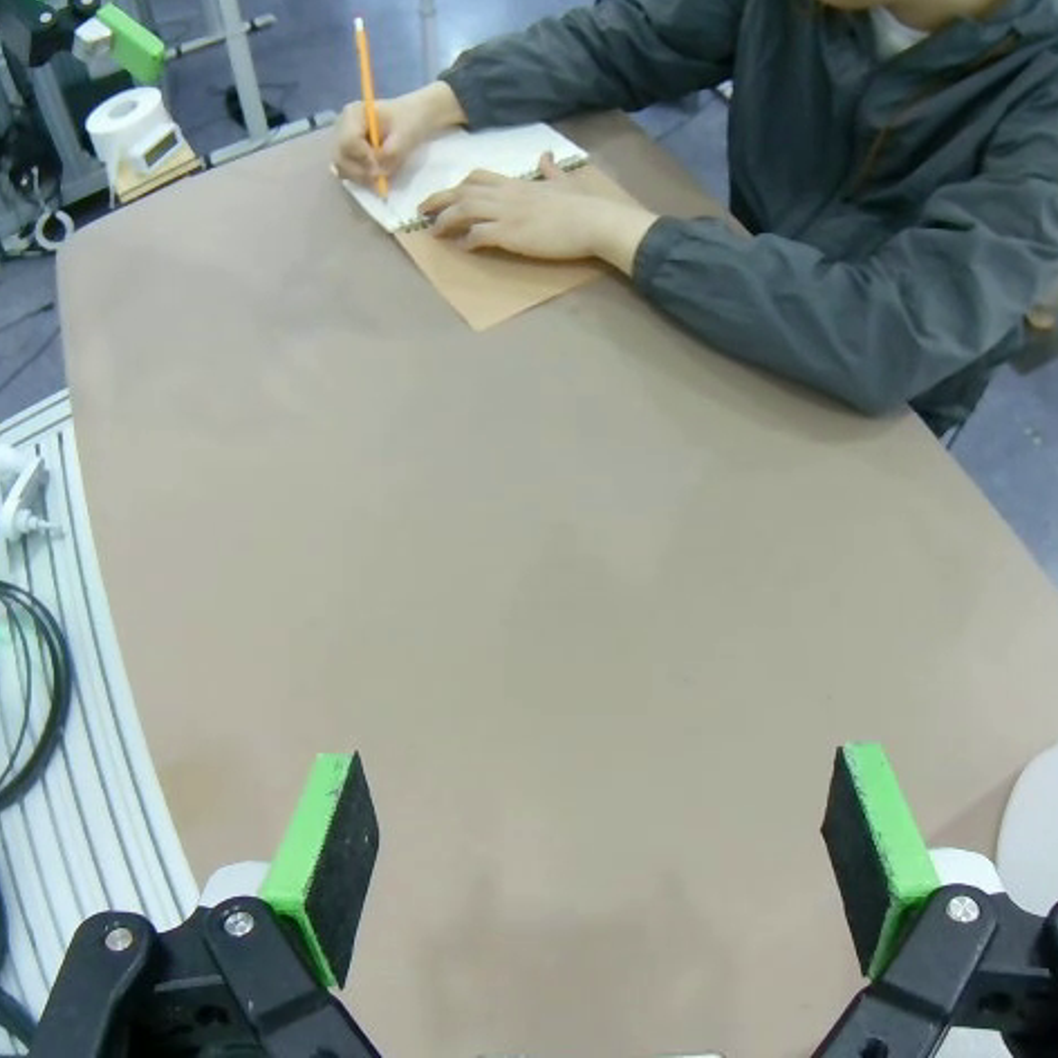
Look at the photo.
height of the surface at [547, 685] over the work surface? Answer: It's 0.0 centimeters up.
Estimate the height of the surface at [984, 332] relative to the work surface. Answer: It's 8.9 centimeters up.
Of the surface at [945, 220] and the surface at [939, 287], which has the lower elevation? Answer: It's the surface at [939, 287].
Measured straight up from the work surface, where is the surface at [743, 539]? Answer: Its height is 0.0 centimeters.
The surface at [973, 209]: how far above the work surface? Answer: Its height is 14.3 centimeters.
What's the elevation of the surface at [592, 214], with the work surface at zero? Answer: It's 4.6 centimeters up.
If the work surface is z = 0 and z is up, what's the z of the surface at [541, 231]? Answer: It's 3.4 centimeters up.
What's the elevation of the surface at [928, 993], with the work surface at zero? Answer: It's 38.0 centimeters up.
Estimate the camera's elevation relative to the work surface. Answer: It's 46.3 centimeters up.
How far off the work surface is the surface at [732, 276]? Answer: It's 6.7 centimeters up.
